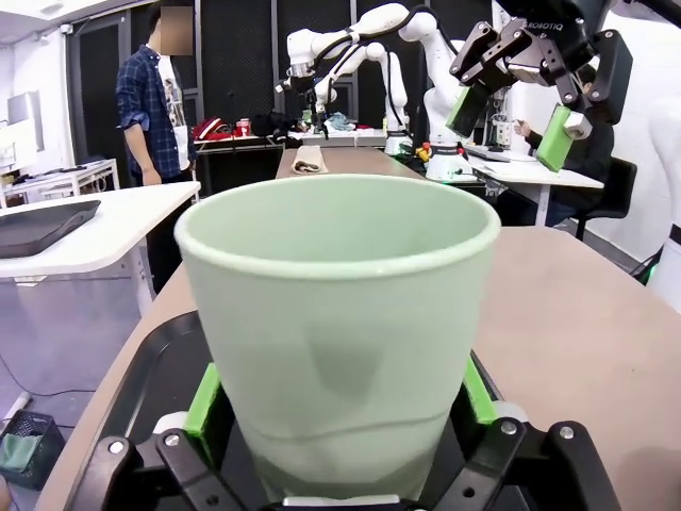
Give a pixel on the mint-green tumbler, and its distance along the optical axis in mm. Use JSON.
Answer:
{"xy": [342, 319], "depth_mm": 67}

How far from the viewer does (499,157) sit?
1.95 metres

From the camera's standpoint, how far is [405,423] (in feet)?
0.27

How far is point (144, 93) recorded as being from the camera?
4.970 ft

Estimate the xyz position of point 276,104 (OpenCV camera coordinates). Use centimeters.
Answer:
(-71.9, -178.3, 405.5)

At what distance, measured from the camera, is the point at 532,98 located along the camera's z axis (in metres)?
3.28

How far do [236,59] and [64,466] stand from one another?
4.56 metres

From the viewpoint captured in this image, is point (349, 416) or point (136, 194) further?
point (136, 194)

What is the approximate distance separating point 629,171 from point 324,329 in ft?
8.56

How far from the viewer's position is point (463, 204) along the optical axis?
109 mm

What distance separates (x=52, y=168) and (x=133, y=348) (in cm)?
500.0

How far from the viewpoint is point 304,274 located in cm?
6.4

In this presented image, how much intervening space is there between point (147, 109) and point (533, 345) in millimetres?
1827

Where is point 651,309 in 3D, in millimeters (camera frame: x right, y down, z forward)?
(362, 53, 341)

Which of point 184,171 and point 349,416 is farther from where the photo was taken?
point 184,171

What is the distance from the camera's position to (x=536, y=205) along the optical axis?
1682mm

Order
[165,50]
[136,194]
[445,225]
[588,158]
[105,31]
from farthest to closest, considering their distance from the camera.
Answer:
[105,31], [588,158], [165,50], [136,194], [445,225]

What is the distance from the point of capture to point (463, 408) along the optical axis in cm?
11.4
